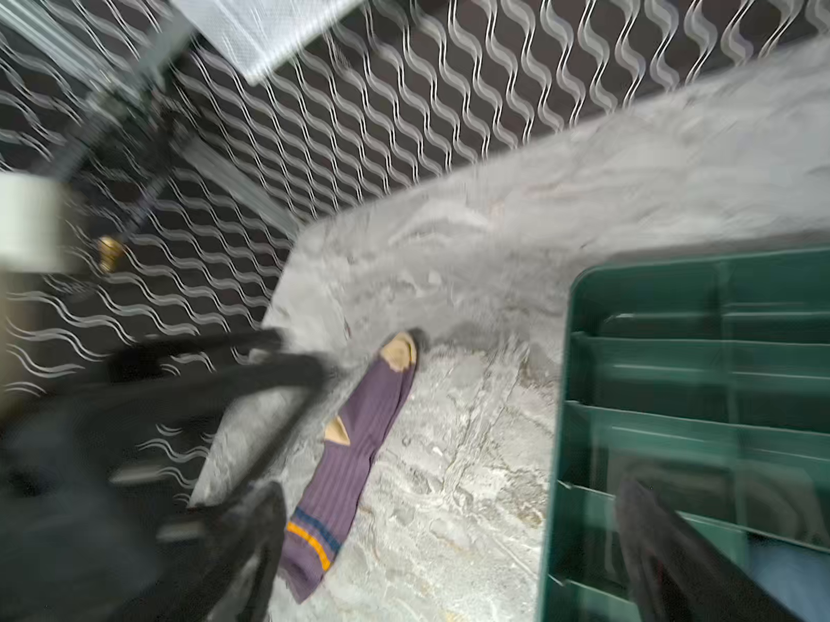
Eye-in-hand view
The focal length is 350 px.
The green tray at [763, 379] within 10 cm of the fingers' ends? Nope.
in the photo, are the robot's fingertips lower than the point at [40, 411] Yep.
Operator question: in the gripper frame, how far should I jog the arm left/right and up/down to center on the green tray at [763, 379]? Right: 26.4 cm, then down: 9.9 cm.
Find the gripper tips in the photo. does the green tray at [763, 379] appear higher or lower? Higher.
